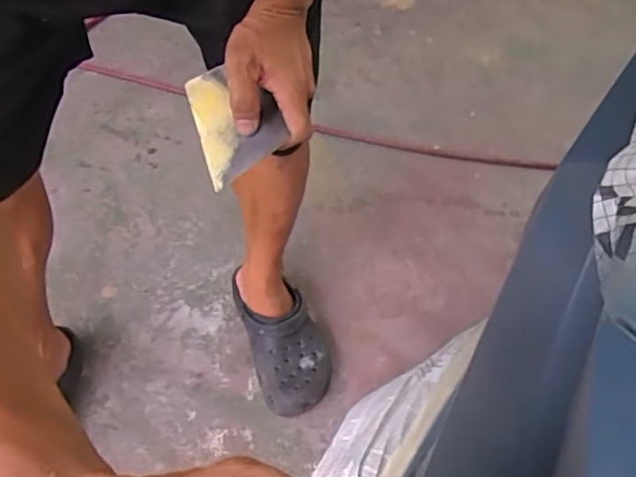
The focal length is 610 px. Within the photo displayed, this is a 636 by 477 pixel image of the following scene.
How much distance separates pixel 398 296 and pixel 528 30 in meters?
1.078

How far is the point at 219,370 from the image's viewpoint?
0.951 metres

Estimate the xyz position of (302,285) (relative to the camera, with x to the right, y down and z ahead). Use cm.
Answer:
(-2.7, 7.9, 104.4)

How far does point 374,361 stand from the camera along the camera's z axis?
3.252ft

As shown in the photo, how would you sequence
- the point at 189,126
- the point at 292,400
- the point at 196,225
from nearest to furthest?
1. the point at 292,400
2. the point at 196,225
3. the point at 189,126

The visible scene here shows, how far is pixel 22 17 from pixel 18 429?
0.442 metres

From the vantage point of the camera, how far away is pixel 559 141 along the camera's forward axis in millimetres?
1424

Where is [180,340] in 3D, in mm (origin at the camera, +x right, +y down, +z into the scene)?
(-222, 164, 978)

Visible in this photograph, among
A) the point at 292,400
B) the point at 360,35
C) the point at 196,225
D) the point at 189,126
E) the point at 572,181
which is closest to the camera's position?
the point at 572,181

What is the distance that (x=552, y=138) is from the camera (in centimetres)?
142.0

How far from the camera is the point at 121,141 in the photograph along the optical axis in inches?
50.42

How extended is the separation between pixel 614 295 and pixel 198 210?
0.992 meters

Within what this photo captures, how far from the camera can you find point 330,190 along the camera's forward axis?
4.041ft

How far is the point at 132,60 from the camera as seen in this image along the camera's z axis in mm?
1438

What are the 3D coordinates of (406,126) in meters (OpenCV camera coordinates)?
(0.200, -0.257, 1.383)

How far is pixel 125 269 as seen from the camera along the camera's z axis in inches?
41.25

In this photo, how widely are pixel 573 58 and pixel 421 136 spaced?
0.633m

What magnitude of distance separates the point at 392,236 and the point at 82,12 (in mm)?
747

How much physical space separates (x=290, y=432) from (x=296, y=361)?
101 mm

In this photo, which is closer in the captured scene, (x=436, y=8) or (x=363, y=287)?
(x=363, y=287)

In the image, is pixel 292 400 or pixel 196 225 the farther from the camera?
pixel 196 225

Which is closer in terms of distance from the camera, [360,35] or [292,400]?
[292,400]

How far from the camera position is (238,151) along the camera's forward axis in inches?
21.79
